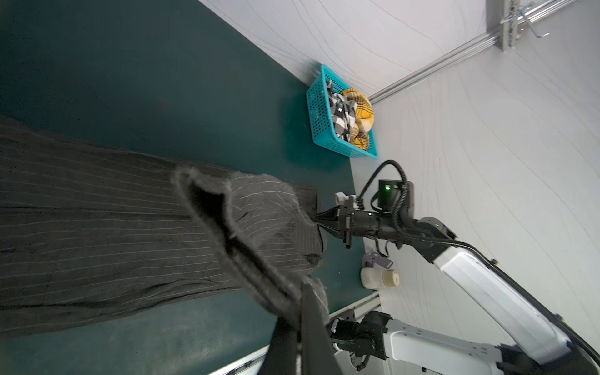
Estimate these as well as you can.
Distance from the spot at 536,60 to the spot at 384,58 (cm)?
approx. 43.6 centimeters
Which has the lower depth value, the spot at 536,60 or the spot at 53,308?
the spot at 53,308
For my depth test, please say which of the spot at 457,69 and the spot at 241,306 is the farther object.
the spot at 457,69
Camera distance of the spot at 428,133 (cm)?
approx. 78.9 centimeters
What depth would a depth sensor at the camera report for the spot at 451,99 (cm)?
approx. 75.9 centimeters
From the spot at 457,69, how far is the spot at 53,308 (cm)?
approx. 113.2 centimeters
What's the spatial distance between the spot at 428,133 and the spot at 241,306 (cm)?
approx. 81.8 centimeters
